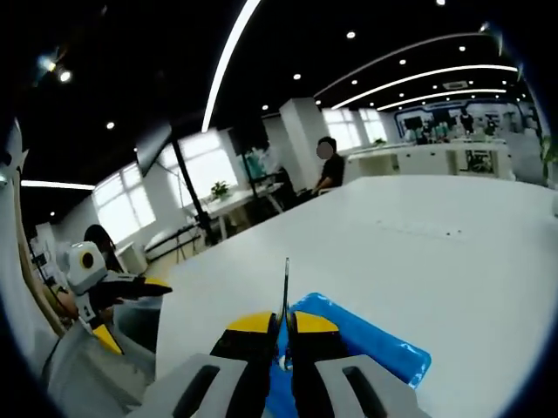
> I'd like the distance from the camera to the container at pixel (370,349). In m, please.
0.138 m
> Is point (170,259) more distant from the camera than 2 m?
yes
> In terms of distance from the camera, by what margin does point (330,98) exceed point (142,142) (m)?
3.334 m
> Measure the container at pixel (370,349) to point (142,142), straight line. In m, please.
1.229 m
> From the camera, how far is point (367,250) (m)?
0.348 m
